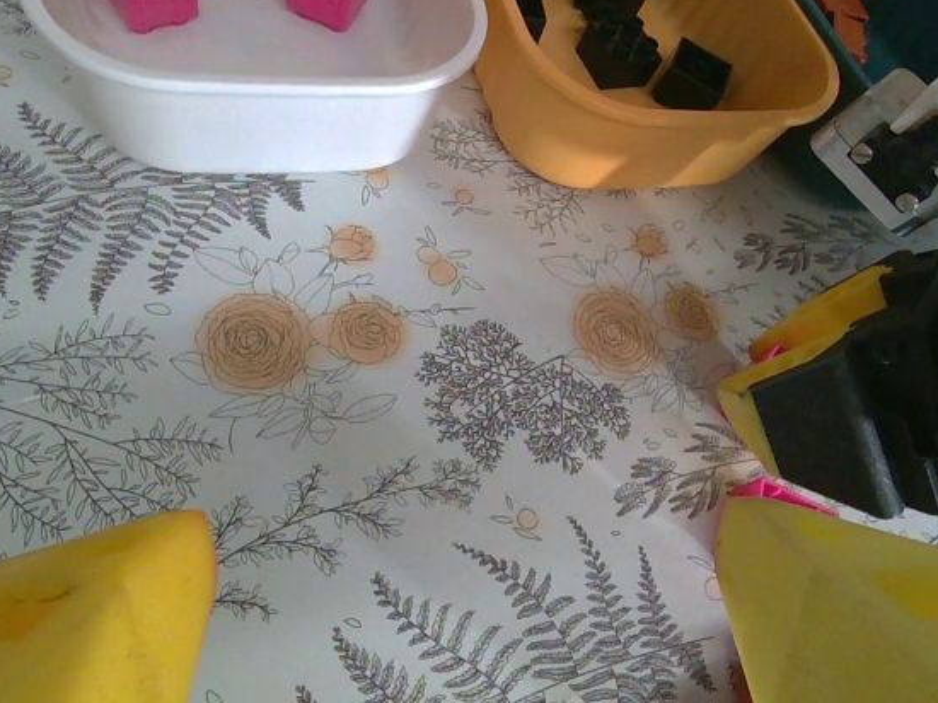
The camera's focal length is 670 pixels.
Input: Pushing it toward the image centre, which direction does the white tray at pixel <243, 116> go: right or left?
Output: Right.
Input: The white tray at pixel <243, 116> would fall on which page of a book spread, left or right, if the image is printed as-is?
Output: Left.
